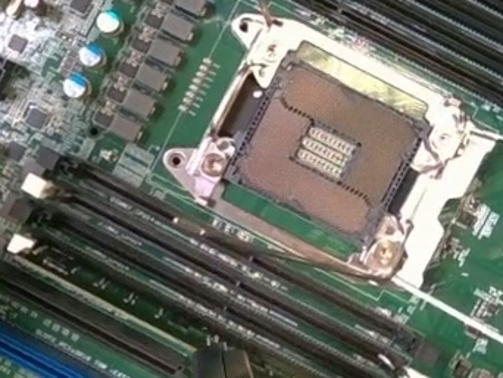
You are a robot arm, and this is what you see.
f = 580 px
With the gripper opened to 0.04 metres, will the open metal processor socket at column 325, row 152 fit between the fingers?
No
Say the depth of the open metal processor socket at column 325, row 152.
Approximately 21.5 centimetres
